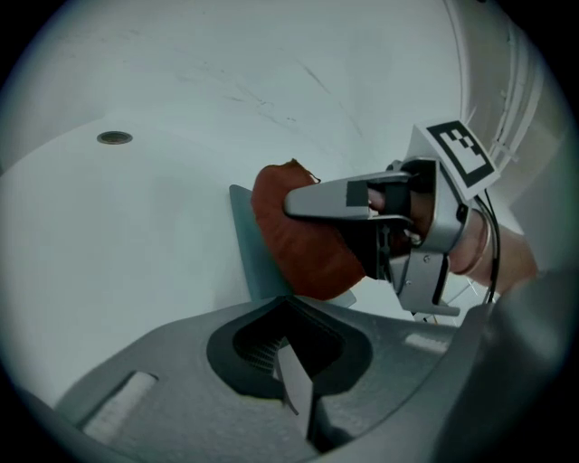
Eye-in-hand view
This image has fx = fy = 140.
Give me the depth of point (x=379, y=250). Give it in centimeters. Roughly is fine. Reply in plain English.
Point (x=379, y=250) sits about 10 cm away.
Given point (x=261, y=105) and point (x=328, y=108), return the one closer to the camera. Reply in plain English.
Point (x=261, y=105) is closer to the camera.
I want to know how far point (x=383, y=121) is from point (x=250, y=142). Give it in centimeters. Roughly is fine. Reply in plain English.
About 51 cm.
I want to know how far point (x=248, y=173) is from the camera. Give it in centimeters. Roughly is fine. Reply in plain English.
Somewhere near 32 cm.
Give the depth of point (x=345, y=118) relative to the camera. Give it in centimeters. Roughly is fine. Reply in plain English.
Depth: 34 cm.
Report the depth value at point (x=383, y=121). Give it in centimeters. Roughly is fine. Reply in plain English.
38 cm, roughly.
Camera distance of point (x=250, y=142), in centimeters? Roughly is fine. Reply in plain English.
Its depth is about 32 cm.
